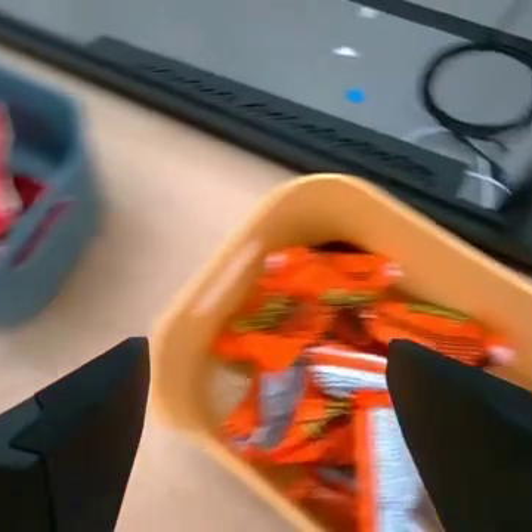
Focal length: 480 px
**Give the sideways direction in the photo in which the teal bin at (11,293) must be moved to align with the gripper.**
right

**Can you tell me whether moving the gripper 6 cm forward would bring its fingertips beyond the teal bin at (11,293)?**
nope

